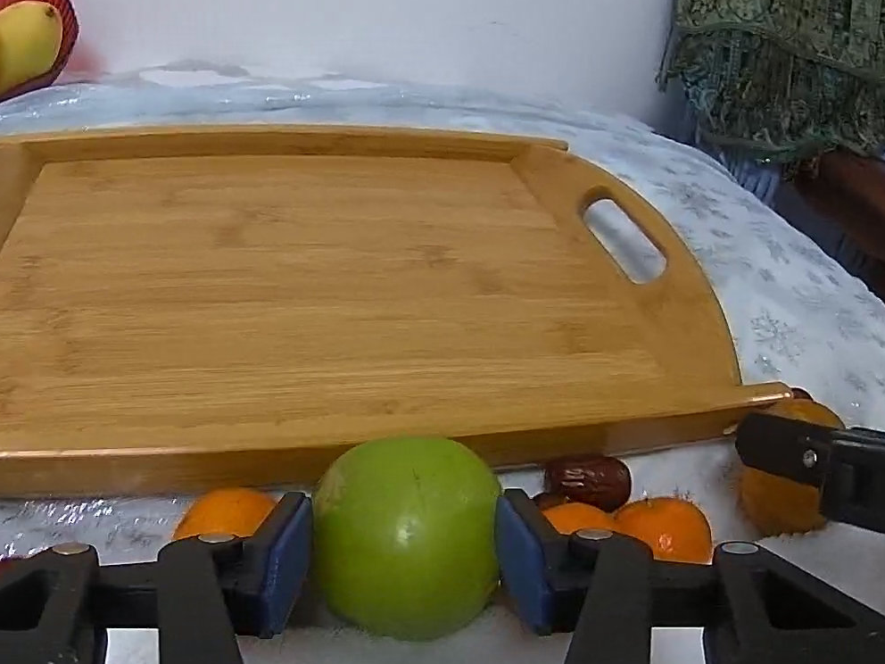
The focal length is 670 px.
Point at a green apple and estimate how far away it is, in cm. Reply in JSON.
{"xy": [402, 558], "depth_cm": 16.2}
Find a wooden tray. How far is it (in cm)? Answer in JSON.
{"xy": [160, 309], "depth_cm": 26.5}
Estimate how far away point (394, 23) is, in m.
0.707
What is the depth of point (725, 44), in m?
0.637
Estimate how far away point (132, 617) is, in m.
0.090
